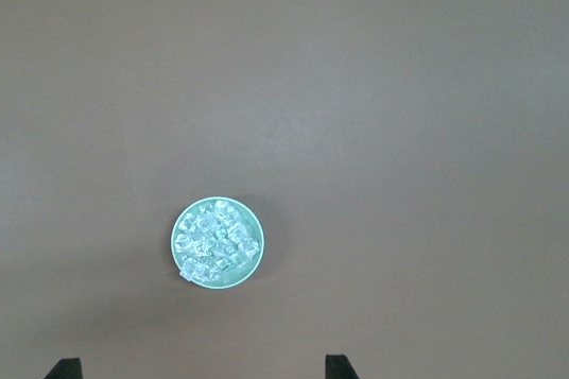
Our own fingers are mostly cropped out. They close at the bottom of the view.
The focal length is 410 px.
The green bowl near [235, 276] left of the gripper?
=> No.
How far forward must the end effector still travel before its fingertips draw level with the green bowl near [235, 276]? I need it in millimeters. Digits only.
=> 439
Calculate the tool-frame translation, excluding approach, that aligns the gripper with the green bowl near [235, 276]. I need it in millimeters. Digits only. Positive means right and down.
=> 20, 84
